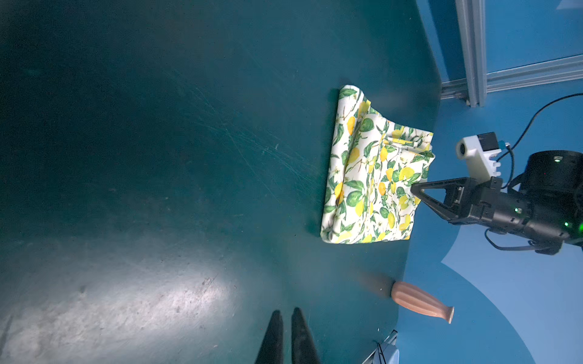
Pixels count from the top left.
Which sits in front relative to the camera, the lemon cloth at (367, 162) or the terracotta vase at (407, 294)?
The closer one is the lemon cloth.

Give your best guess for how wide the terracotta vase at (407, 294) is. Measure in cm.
It measures about 5.1 centimetres.

